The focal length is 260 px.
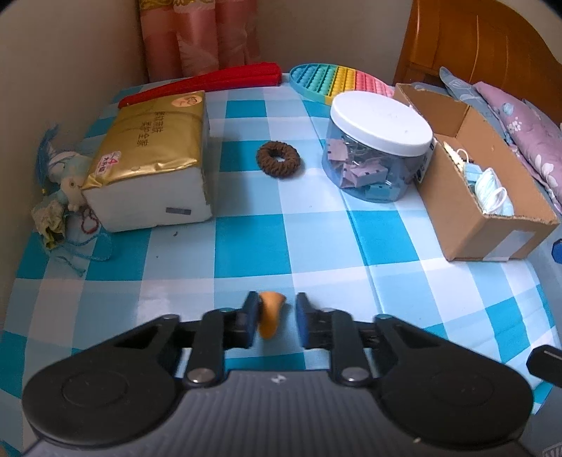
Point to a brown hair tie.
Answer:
[278, 160]

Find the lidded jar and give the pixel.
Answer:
(378, 148)

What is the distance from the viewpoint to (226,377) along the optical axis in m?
0.060

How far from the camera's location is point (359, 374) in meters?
0.058

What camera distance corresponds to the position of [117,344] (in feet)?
0.227

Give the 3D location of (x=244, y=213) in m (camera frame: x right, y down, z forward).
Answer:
(-0.028, -0.019, 0.218)

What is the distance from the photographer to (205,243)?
19.8 cm

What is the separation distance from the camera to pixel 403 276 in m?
0.190

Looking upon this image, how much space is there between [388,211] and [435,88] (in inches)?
40.13

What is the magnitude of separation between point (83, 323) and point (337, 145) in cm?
25.9

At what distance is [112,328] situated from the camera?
0.491 ft

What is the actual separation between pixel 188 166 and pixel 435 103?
0.336 metres

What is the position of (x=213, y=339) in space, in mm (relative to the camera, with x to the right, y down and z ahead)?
(-21, 33, 78)

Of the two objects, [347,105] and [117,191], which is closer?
[117,191]

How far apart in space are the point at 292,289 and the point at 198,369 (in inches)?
4.80

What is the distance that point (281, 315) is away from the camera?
0.168 m

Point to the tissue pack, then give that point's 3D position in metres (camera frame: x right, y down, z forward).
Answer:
[155, 155], at (-0.088, -0.058, 0.166)

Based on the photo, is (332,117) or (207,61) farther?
(207,61)

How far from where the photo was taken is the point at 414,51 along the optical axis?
2.493ft

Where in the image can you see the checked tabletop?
[316,246]

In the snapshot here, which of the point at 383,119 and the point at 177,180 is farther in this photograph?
the point at 383,119
